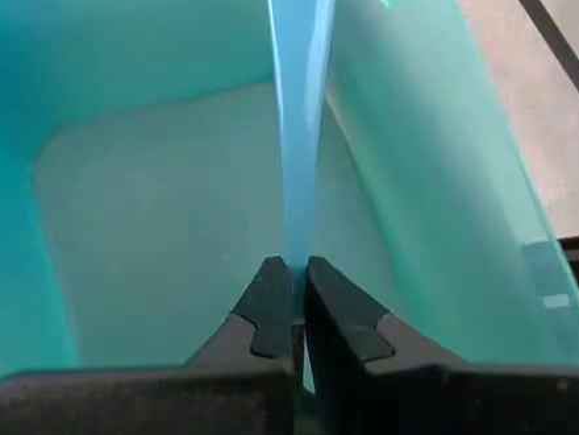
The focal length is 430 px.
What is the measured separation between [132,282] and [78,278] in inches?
0.67

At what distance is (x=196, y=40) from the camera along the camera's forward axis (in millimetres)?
122

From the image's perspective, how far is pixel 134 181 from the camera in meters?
0.141

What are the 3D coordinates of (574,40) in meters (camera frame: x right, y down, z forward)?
(0.831, -0.519, 1.320)

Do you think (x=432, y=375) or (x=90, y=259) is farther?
(x=90, y=259)

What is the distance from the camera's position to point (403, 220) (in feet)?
0.491

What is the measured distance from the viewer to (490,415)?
0.037 metres

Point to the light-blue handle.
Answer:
(294, 243)

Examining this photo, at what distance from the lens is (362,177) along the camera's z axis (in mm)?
162

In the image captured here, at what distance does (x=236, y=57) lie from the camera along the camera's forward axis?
0.454 feet

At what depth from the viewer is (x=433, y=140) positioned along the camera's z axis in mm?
121

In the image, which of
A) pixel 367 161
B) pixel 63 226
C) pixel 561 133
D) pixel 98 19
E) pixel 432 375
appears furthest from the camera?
pixel 561 133

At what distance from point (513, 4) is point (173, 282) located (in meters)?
1.489

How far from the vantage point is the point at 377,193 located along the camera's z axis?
0.158 metres

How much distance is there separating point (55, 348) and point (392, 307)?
0.361 feet

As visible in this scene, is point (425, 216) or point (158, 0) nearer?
point (158, 0)

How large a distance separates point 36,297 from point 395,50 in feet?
0.391

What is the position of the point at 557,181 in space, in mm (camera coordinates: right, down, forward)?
(714, -97, 1207)
